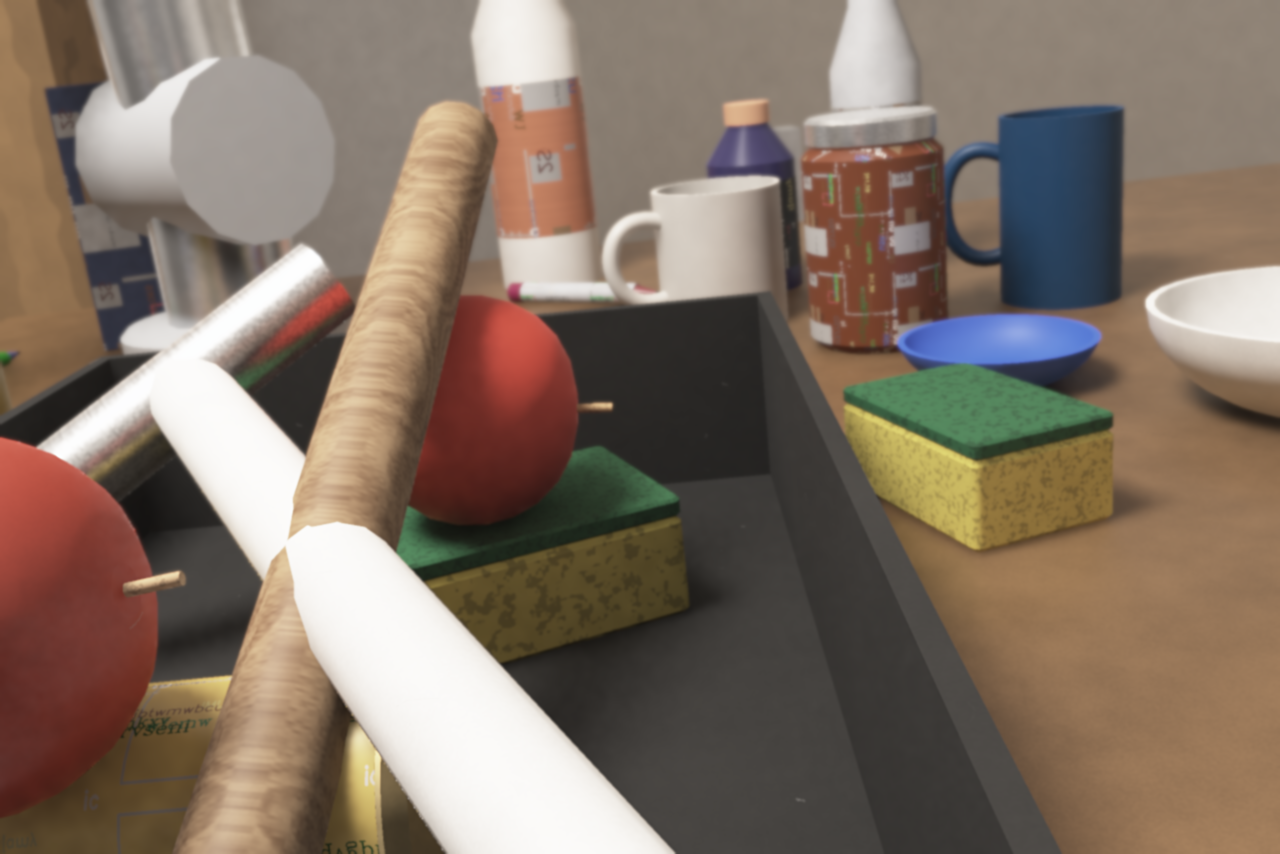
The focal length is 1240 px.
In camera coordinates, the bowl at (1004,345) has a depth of 618mm.
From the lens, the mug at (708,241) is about 717mm away.
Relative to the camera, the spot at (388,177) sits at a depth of 3968mm.
